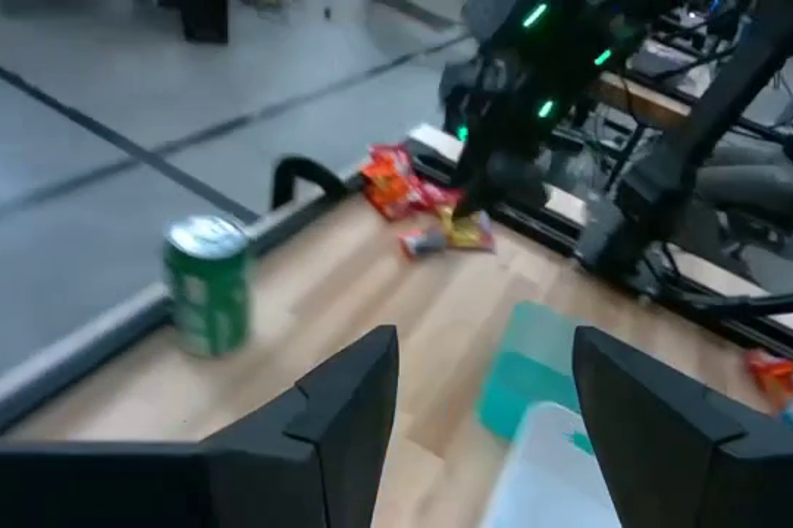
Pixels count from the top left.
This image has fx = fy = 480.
does the gripper need to shift right to line up with the green can at pixel (207,258)
(Y/N) N
If we only count the gripper's forward direction, how far is the green can at pixel (207,258) from the fingertips, in cm? Reply in plain English. To be level with the green can at pixel (207,258), the gripper must still advance 23 centimetres.
